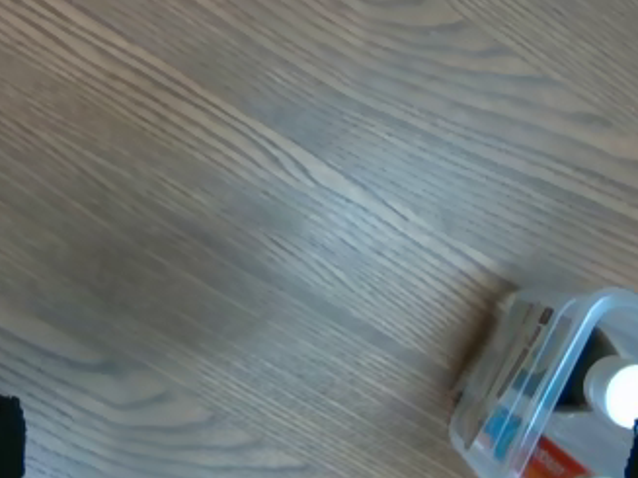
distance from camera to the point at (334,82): 37.4 cm
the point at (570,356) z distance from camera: 30.6 cm
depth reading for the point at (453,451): 40.0 cm
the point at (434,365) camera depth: 39.5 cm
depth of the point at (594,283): 40.8 cm
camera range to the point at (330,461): 38.8 cm
